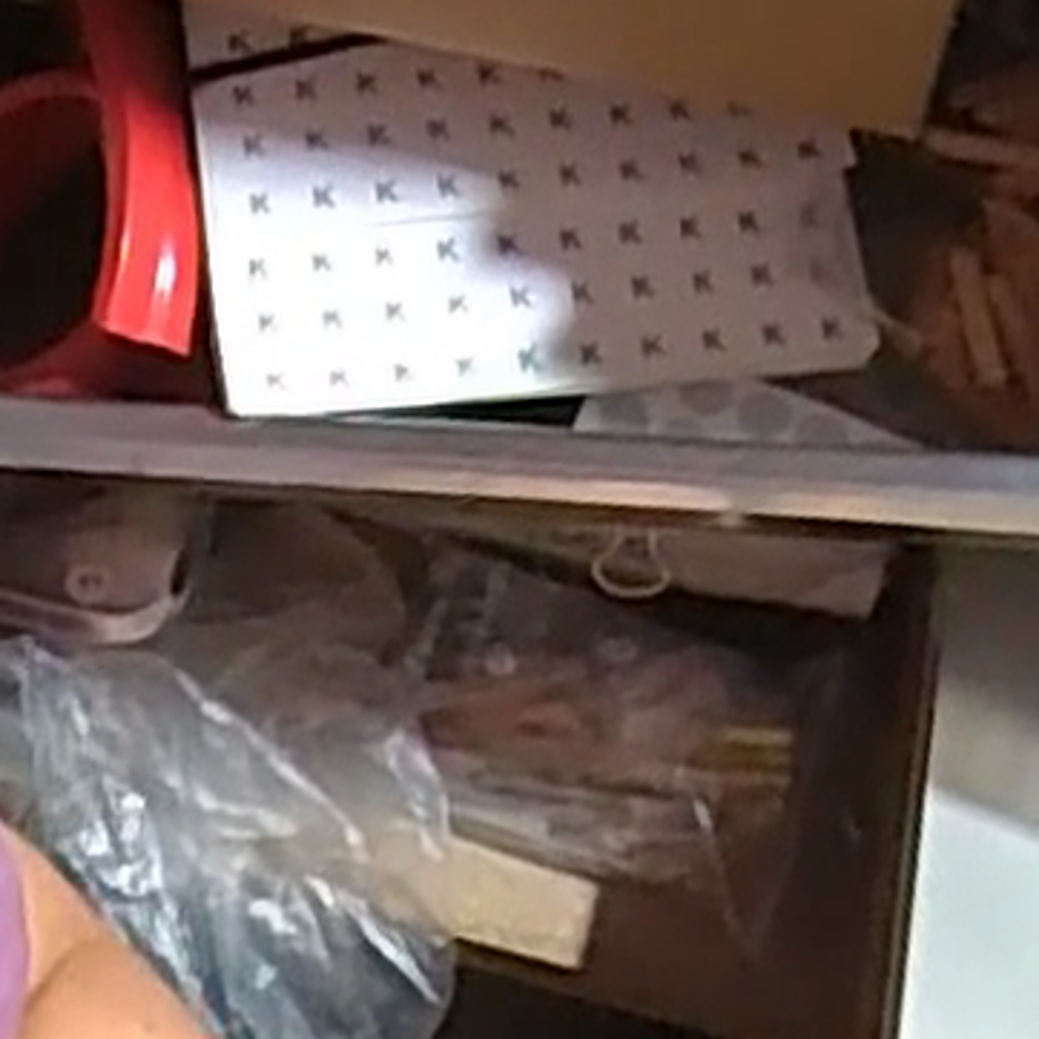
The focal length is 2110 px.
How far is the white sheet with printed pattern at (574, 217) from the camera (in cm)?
40.6
